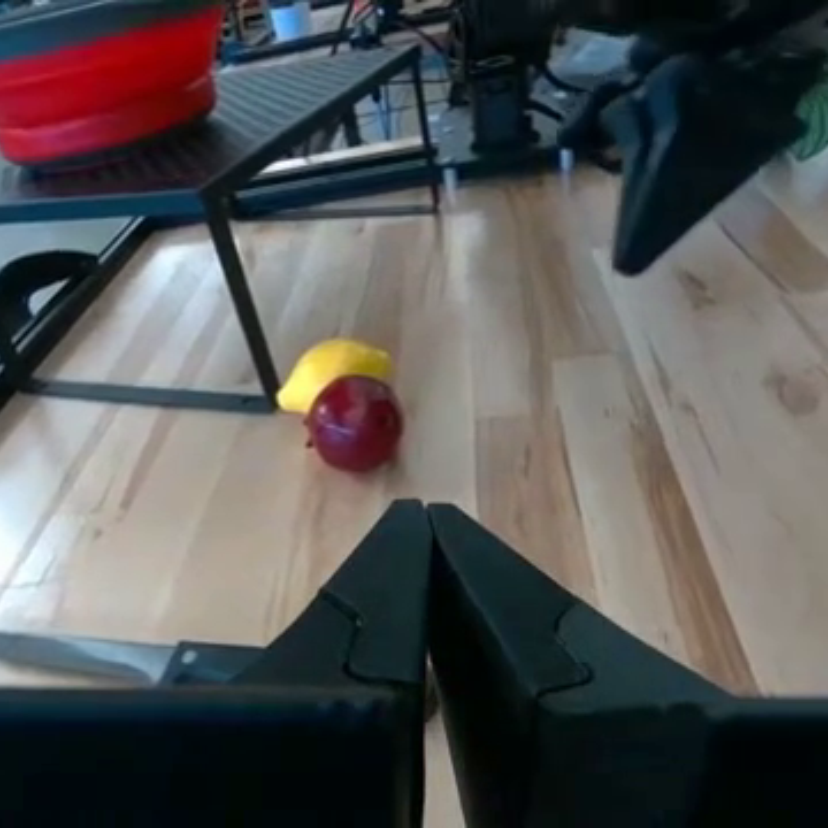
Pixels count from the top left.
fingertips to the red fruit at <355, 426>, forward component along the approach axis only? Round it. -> 0.24 meters
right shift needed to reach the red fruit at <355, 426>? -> no
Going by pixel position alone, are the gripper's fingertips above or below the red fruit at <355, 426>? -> below
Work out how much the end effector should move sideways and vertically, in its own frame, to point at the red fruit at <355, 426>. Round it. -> left by 0.01 meters / down by 0.07 meters
